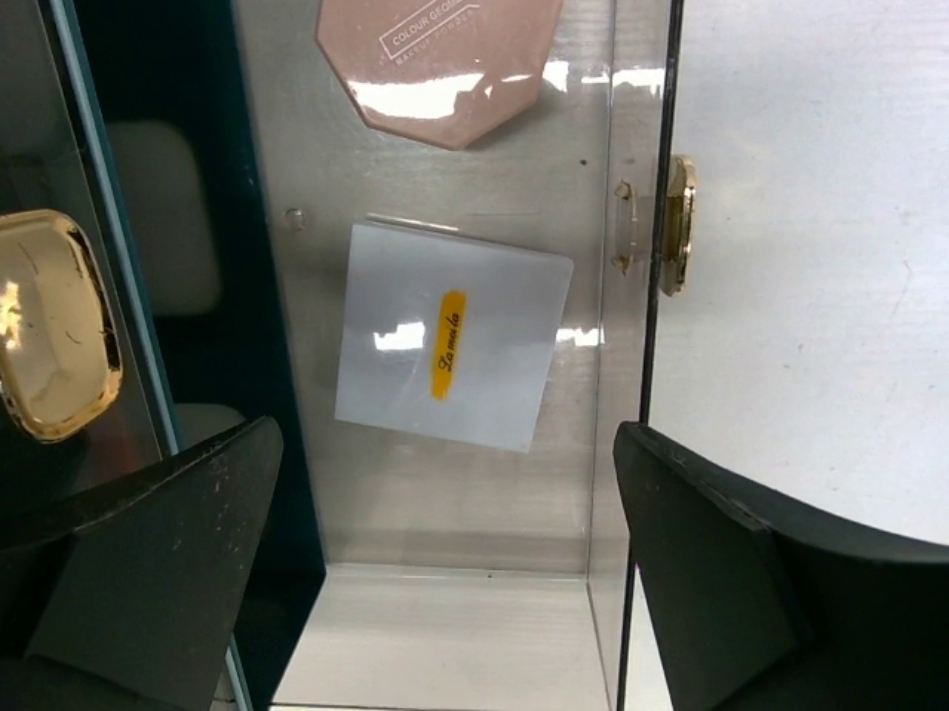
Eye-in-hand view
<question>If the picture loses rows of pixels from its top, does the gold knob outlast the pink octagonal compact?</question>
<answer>yes</answer>
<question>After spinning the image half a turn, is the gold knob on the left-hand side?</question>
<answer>yes</answer>
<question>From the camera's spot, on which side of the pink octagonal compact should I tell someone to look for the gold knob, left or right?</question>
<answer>right</answer>
